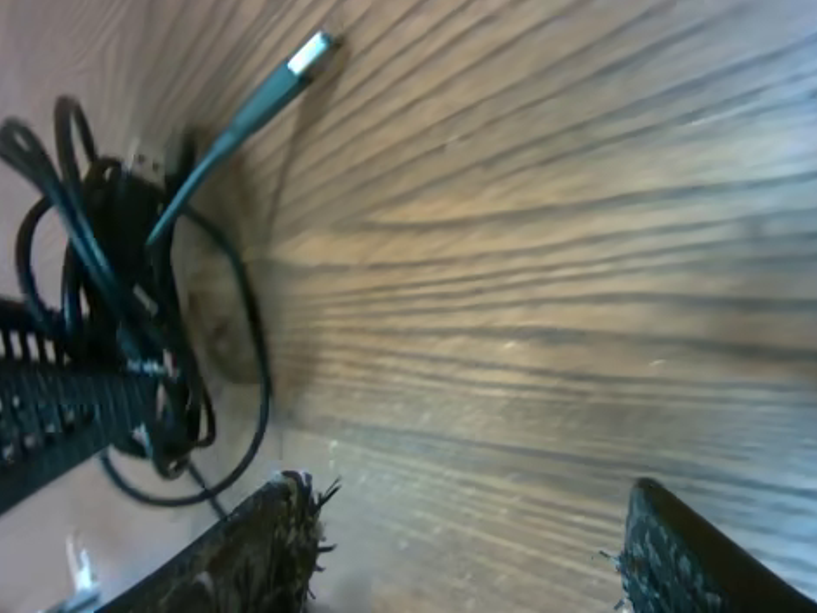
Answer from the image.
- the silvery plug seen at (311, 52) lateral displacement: 0.053m to the left
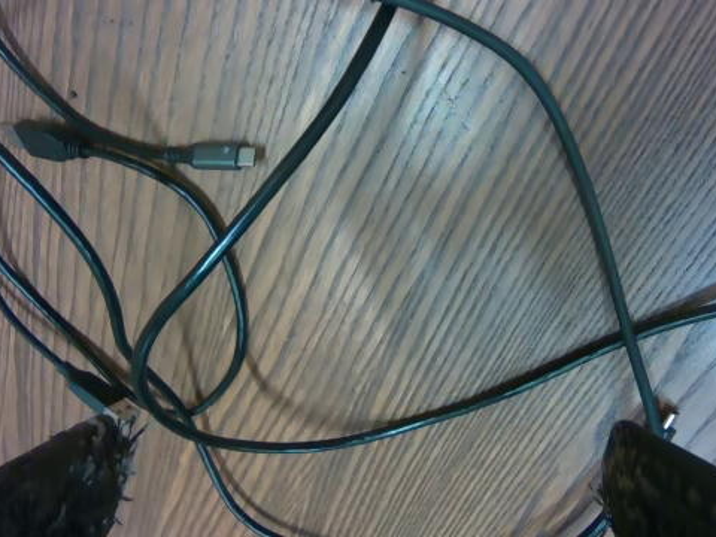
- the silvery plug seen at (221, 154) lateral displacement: 0.062m to the left
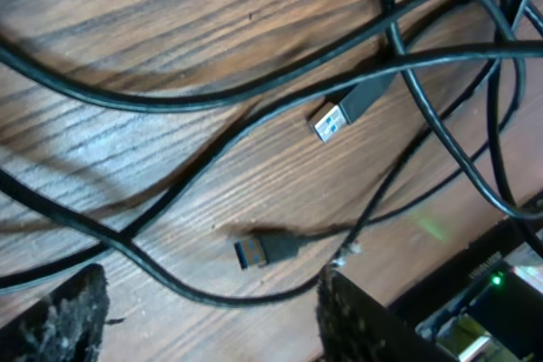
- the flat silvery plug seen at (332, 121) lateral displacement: 0.046m to the right
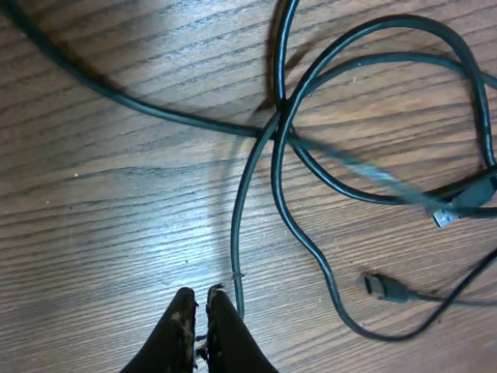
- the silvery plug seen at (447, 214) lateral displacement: 0.154m to the right
